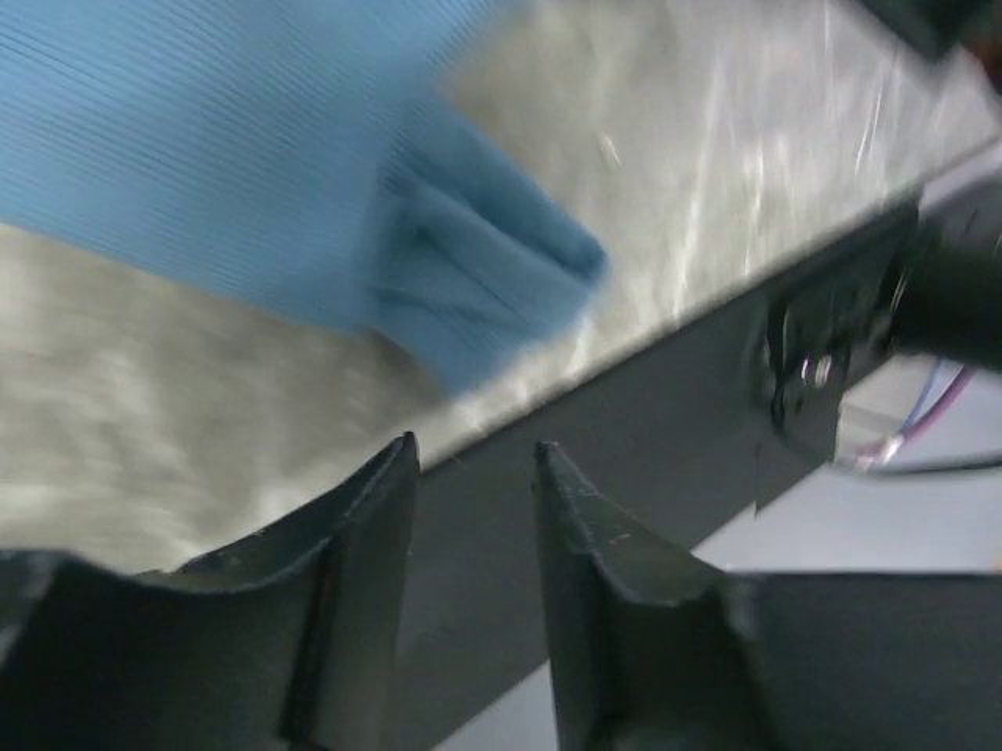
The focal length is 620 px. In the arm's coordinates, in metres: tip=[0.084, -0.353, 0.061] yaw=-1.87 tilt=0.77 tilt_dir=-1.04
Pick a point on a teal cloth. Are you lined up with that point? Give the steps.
Teal cloth: at (335, 191)
Where the gripper would land if lowered vertically: (391, 390)
Gap right in the picture ≈ -0.019 m
Gap up in the picture ≈ 0.060 m
Picture right, in the arm's axes = (cos(yaw), sin(yaw)) = (cos(-1.87), sin(-1.87)) = (-0.295, -0.956)
Picture up, in the arm's axes = (-sin(yaw), cos(yaw)) = (0.956, -0.295)
Move = gap right · picture right + gap up · picture up = -0.019 · (-0.295, -0.956) + 0.060 · (0.956, -0.295) = (0.063, 0.000) m
Target = tip + move = (0.084, -0.353) + (0.063, 0.000) = (0.147, -0.353) m
Length of the move = √(0.063² + 0.000²) = 0.063 m
Lined up (within 0.02 m)? 0.063 ≥ 0.02, so no
